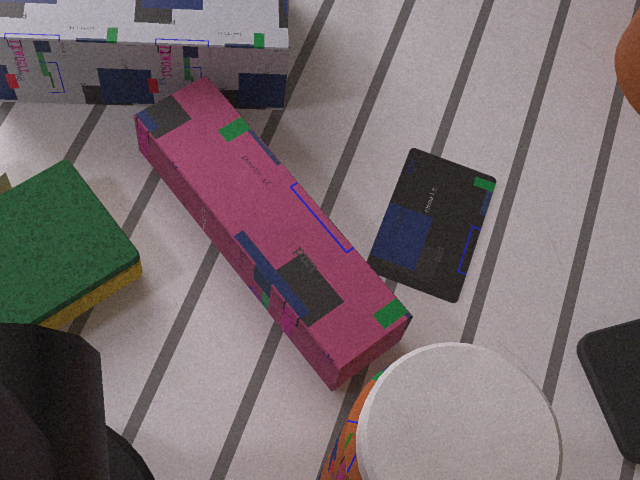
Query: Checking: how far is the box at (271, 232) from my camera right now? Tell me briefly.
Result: I'd say 44.4 cm.
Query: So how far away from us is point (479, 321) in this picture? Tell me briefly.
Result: Depth: 47.4 cm.
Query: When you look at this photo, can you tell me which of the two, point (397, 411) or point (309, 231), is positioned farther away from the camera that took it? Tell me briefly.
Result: Point (309, 231) is further away.
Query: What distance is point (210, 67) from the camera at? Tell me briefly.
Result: The depth is 48.1 cm.
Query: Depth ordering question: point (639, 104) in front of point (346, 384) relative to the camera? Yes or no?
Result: No
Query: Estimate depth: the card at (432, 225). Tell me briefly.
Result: Maybe 49.6 cm.
